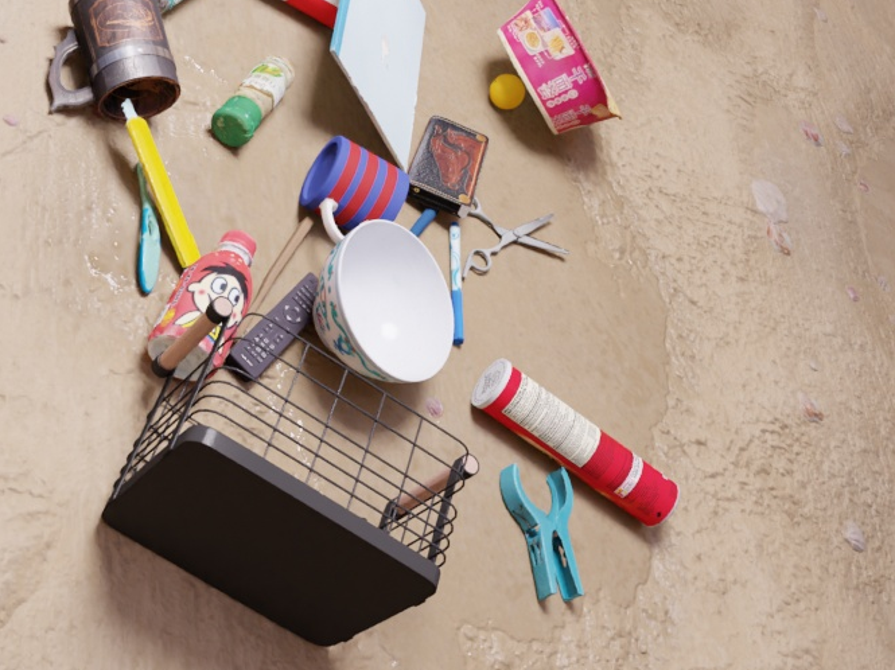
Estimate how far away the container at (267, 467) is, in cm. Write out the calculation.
Edges: (157, 393), (445, 562)
Physical size across the view: about 24.4 cm
Size in the image = sqrt((445 - 157)^2 + (562 - 393)^2) = 334 px
Focal length: about 1230 px
Depth = focal length * physical size / size in the image = 1230 * 24.4 / 334 = 89.9 cm
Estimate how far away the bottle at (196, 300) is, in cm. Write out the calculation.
Edges: (246, 233), (175, 376)
Physical size across the view: about 13.2 cm
Size in the image = sqrt((246 - 175)^2 + (376 - 233)^2) = 160 px
Depth = focal length * physical size / size in the image = 1230 * 13.2 / 160 = 101.5 cm
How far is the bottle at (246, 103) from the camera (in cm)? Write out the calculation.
Edges: (288, 63), (218, 141)
Physical size across the view: about 10.0 cm
Size in the image = sqrt((288 - 218)^2 + (141 - 63)^2) = 105 px
Depth = focal length * physical size / size in the image = 1230 * 10.0 / 105 = 117.1 cm
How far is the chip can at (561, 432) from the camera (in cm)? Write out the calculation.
Edges: (480, 377), (672, 509)
Physical size across the view: about 22.0 cm
Size in the image = sqrt((672 - 480)^2 + (509 - 377)^2) = 233 px
Depth = focal length * physical size / size in the image = 1230 * 22.0 / 233 = 116.1 cm
